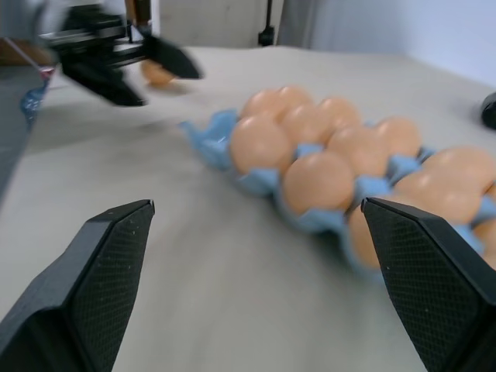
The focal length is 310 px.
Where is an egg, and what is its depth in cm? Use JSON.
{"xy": [318, 181], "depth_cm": 16.8}
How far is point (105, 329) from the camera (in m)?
0.065
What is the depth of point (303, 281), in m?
0.168
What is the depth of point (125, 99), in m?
0.263
